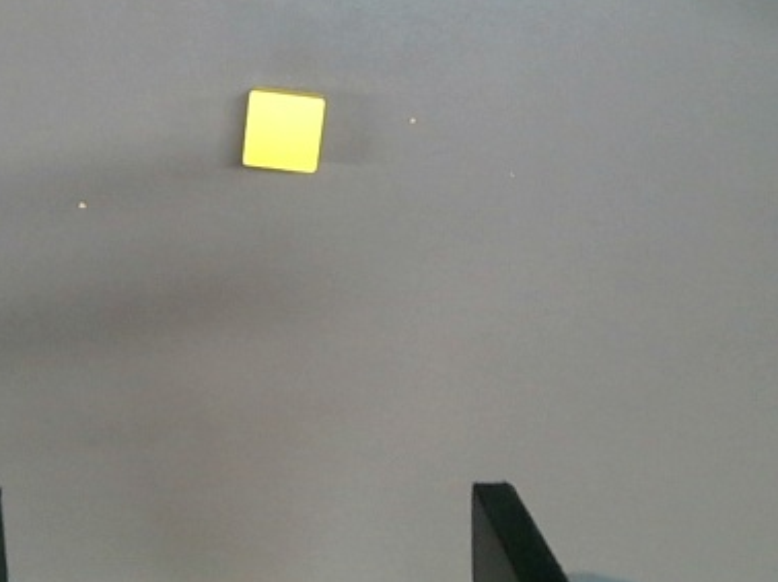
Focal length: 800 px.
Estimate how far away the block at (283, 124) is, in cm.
51.4
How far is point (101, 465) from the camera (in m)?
0.632
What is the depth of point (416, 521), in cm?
63.9
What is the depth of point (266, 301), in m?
0.598
